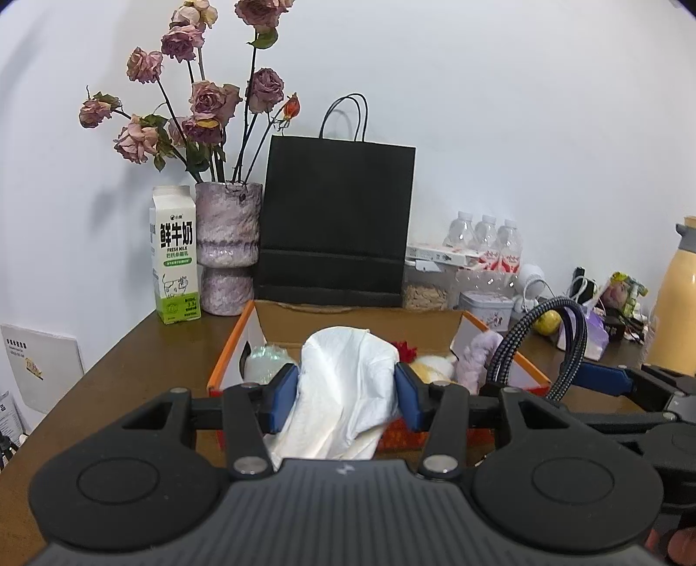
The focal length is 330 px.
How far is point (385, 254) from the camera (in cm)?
56.7
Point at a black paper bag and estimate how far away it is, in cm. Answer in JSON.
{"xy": [337, 201], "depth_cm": 54.0}
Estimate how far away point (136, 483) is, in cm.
4.5
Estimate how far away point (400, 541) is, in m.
0.04
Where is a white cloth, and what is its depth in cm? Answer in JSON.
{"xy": [346, 403], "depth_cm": 13.4}
